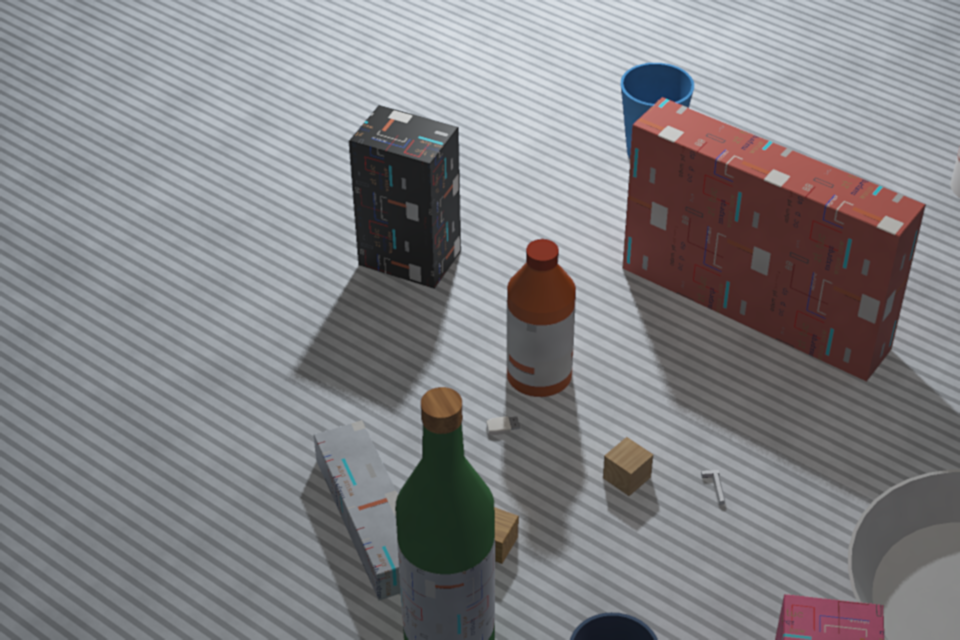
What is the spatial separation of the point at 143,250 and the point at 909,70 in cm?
92.7

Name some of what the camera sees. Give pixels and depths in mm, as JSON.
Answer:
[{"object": "block", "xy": [627, 466], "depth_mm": 1484}, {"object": "box", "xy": [363, 501], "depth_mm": 1450}]

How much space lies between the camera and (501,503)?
1495 millimetres

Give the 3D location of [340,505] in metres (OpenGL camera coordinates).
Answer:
(-0.125, -0.166, -1.471)

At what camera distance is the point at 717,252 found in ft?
5.319

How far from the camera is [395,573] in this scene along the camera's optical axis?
1.401 meters

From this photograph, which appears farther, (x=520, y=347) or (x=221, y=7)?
(x=221, y=7)

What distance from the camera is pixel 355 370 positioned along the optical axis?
161.7 centimetres

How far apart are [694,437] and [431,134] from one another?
39.1 centimetres

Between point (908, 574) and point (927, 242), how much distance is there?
45.2 cm

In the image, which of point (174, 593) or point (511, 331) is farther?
point (511, 331)

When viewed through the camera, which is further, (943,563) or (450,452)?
(943,563)

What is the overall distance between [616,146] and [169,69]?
55.1 cm

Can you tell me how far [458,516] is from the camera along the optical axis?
122.0 cm

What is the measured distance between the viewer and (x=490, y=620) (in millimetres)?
1329

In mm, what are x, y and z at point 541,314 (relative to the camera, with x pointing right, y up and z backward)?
(56, 5, -1513)

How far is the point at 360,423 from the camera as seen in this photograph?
1.516m

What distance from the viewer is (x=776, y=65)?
1980mm
